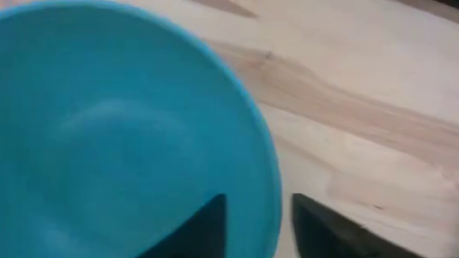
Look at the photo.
After going 0.9 in forward, am I still short of the top cyan bowl seen at column 112, row 131?
Answer:
yes
Sideways adjustment for the top cyan bowl seen at column 112, row 131? Round it.
Answer:
3 in left
